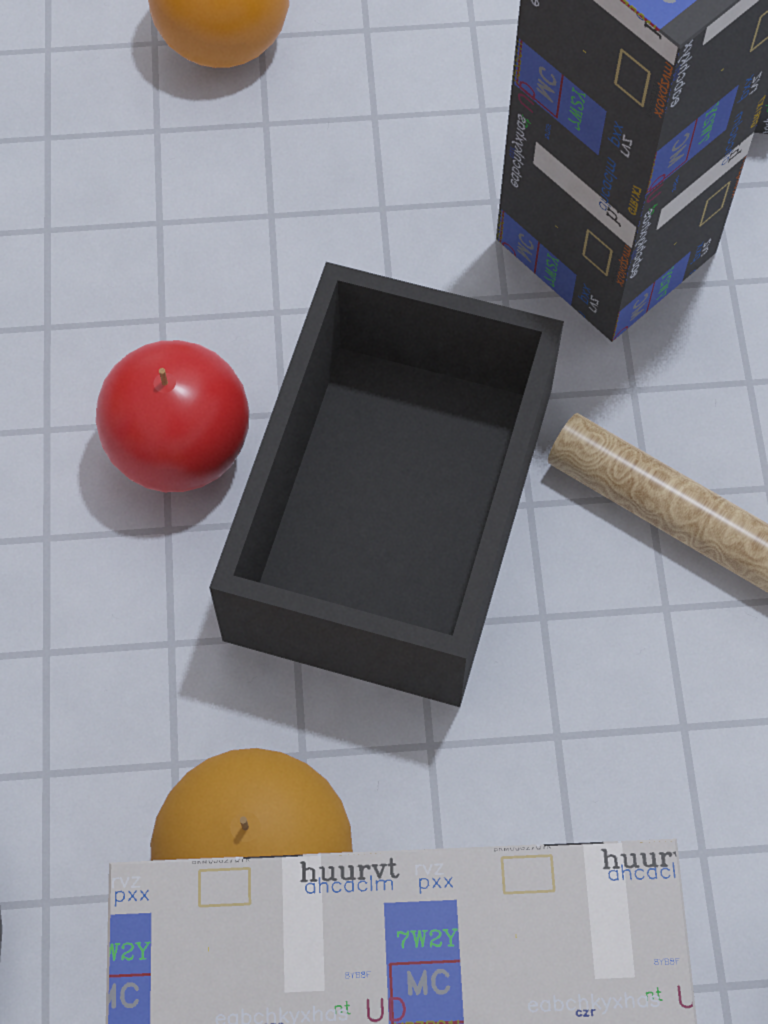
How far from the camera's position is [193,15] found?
2.672 feet

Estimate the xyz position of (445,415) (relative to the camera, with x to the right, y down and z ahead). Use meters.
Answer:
(0.027, -0.043, 0.781)

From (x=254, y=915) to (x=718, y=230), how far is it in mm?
425

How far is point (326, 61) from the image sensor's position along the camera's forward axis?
864 millimetres

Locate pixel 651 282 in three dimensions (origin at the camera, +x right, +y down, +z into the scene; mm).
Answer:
(117, -101, 778)

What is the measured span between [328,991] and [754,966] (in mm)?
258

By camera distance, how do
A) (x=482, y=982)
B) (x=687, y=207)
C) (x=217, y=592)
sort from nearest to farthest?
(x=482, y=982) → (x=217, y=592) → (x=687, y=207)

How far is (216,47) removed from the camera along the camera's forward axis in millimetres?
825

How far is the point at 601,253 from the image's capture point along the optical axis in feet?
2.46

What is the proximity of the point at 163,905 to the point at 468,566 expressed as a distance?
0.937 ft

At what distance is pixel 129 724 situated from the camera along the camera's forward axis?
72.7 cm

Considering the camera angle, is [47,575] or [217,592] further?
[47,575]

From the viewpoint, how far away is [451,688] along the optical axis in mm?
711

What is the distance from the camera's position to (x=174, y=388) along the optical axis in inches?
28.47

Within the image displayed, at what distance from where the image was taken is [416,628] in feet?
2.23

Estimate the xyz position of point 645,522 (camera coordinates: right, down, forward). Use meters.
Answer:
(0.113, 0.005, 0.763)

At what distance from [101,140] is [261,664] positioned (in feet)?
0.91

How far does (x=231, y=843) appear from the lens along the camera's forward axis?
636mm

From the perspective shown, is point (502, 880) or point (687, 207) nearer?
point (502, 880)

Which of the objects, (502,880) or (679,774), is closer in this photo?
(502,880)

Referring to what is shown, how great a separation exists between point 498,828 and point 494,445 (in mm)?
169

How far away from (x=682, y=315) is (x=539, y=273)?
0.222ft

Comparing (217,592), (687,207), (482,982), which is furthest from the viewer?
(687,207)
